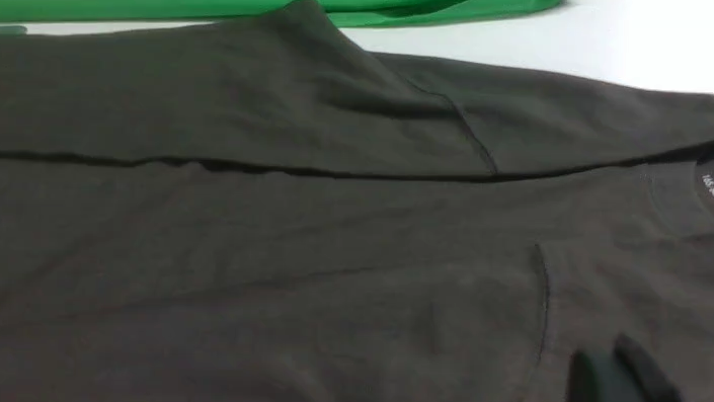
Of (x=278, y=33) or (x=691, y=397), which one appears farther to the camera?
(x=278, y=33)

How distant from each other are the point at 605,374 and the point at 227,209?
374 millimetres

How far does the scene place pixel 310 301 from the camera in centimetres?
39.5

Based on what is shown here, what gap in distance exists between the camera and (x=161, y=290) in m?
0.411

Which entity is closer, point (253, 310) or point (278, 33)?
point (253, 310)

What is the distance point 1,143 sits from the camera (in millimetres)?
529

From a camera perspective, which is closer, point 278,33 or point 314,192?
point 314,192

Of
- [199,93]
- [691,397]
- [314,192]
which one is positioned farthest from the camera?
[199,93]

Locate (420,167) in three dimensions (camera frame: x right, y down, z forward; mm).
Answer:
(34, -18, 482)

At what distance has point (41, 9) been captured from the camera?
0.679 m

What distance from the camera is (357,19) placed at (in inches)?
25.51

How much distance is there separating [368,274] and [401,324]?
37mm

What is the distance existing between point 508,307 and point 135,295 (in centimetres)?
16.3

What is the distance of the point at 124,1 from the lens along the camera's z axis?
2.199ft

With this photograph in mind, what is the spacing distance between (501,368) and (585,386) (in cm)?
26.1

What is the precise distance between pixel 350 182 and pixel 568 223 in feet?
0.371

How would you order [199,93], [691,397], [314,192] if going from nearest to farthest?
[691,397] < [314,192] < [199,93]

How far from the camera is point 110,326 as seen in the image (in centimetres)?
39.2

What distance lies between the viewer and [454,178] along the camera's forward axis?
0.472 meters

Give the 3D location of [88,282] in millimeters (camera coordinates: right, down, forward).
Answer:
(-121, 37, 420)

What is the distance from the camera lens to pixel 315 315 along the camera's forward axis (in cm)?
38.7

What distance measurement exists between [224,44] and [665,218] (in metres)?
0.328

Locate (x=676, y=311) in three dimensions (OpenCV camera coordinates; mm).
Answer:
(130, 45, 374)
